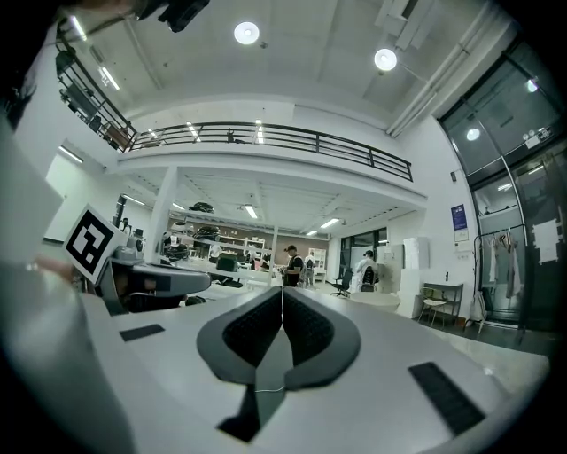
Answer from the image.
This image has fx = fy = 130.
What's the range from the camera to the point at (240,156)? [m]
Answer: That's 1.985 m.
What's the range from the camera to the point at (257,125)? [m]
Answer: That's 2.349 m.
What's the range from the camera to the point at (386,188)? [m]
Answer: That's 2.046 m.
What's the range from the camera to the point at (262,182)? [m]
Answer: That's 2.708 m.
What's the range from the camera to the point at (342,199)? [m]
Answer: That's 2.707 m.
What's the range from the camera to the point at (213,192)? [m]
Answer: That's 3.434 m.
